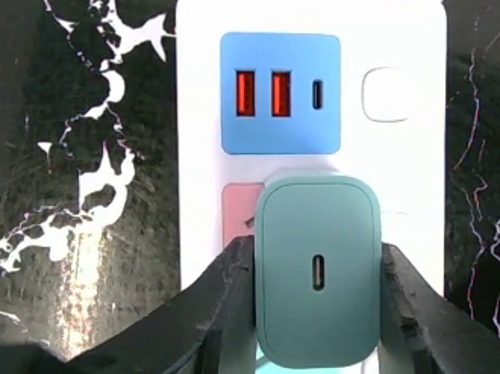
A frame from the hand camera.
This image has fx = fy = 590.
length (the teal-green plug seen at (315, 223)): 42 mm.
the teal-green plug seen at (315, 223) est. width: 27 mm.
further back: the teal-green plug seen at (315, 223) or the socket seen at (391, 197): The socket.
